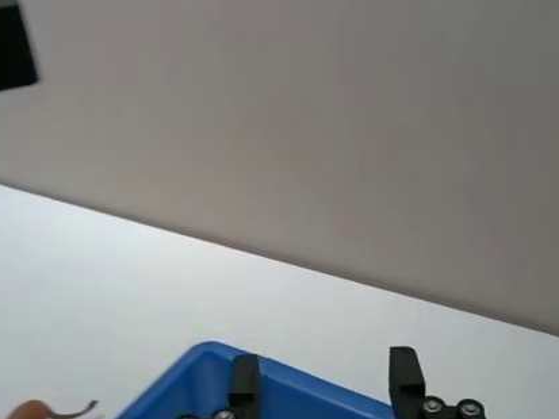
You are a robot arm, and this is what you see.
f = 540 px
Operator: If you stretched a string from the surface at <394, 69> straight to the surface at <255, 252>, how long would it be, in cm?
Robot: 25.2 cm
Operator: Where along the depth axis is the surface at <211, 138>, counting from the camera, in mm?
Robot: 551 mm
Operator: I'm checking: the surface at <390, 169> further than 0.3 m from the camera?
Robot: yes
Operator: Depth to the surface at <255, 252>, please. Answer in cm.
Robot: 58.4 cm
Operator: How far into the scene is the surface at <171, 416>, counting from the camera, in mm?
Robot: 319 mm
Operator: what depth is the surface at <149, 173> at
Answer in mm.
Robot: 613 mm
